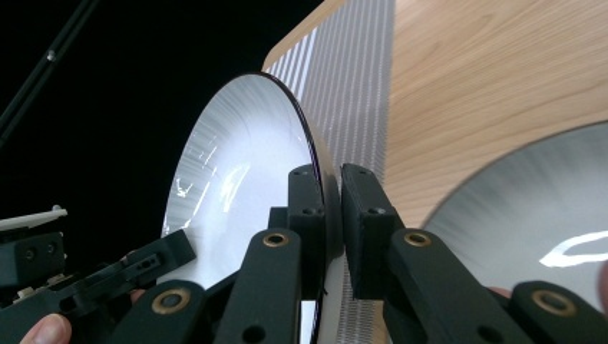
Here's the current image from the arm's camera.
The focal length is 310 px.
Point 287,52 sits 55 centimeters from the camera.
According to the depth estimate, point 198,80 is 114 centimeters from the camera.
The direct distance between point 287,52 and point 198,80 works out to 70 centimeters.
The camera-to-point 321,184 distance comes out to 9 centimeters.
